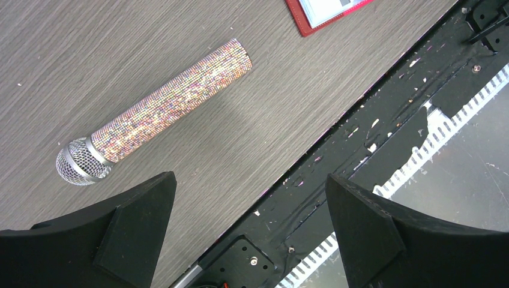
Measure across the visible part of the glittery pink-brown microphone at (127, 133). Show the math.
True size ≈ 22.5 cm
Edges: (61, 176), (249, 57)
Size in pixels = sqrt((249 - 61)^2 + (176 - 57)^2) = 222 px
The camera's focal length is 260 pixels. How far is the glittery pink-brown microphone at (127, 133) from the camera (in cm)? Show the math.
Depth = focal length * true size / size in pixels = 260 * 22.5 / 222 = 26.4 cm
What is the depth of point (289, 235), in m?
0.350
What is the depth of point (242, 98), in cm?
31.6
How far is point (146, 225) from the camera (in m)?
0.108
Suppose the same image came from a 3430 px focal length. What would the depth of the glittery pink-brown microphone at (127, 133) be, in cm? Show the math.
Depth = focal length * true size / size in pixels = 3430 * 22.5 / 222 = 347.6 cm
